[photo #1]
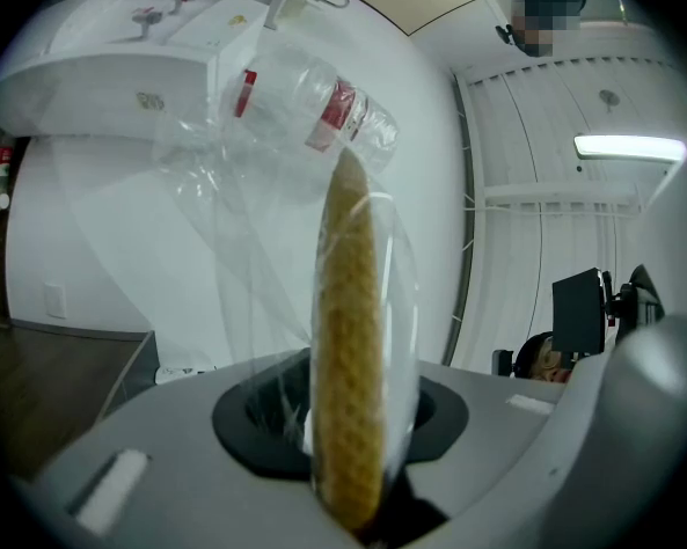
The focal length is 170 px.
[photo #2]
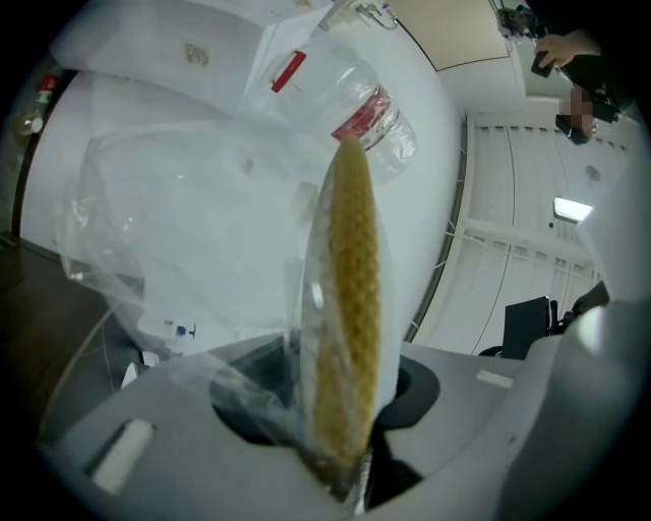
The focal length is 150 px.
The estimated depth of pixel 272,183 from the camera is 412 millimeters.
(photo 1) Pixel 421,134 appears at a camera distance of 907 millimeters.
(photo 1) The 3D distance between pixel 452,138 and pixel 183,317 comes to 2213 millimeters.
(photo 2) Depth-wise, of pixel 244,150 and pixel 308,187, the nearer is pixel 244,150.
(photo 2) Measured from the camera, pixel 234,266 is 414 millimeters away.
